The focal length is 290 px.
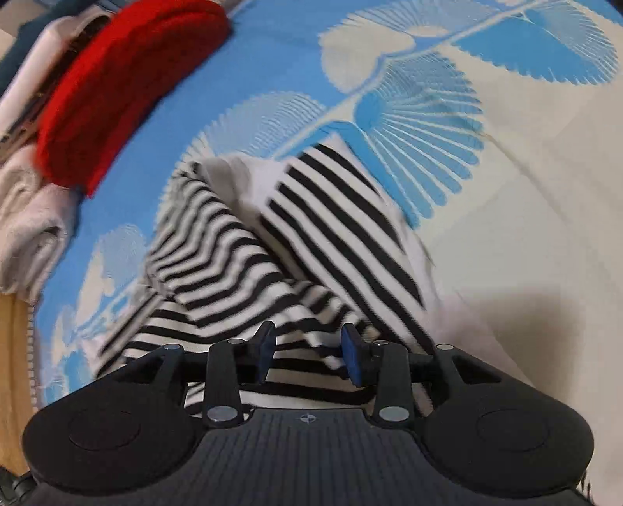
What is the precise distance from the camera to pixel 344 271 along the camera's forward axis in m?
0.210

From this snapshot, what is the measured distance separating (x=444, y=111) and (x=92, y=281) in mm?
605

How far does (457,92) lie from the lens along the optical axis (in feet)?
0.698

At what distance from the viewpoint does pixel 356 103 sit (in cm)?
26.7

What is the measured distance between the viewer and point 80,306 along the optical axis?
450 millimetres

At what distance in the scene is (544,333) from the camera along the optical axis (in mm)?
135

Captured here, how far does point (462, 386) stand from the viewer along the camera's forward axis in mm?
62

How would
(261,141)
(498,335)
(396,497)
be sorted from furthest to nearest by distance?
(261,141) > (498,335) > (396,497)

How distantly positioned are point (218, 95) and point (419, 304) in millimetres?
443

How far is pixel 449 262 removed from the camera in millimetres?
183

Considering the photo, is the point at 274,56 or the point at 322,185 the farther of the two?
the point at 274,56

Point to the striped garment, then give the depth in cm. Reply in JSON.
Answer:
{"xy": [280, 249], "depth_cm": 24.0}

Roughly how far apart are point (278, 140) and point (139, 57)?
1.466ft

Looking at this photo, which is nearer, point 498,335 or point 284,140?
point 498,335

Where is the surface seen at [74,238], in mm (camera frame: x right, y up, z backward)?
(-625, 61, -603)

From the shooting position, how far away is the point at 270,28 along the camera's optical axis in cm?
42.3

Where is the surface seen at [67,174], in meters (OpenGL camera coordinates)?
(-0.604, 0.216, -0.527)

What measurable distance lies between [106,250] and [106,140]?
311 millimetres

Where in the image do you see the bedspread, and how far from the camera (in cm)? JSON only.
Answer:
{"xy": [273, 51], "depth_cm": 38.3}
